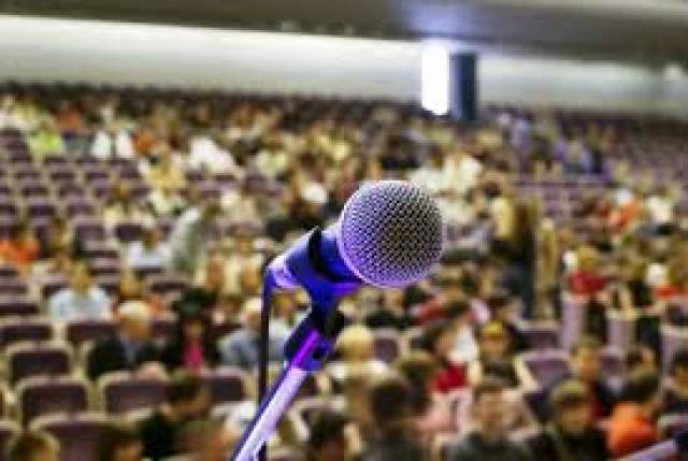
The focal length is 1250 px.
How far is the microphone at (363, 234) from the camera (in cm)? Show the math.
Edges: (275, 258), (441, 255)
Physical size parallel to the image plane ≈ 20.2 cm
Size in the image = √((441 - 275)² + (258 - 255)²) = 166 px
Depth = focal length · physical size / size in the image = 1250 · 20.2 / 166 = 152.1 cm
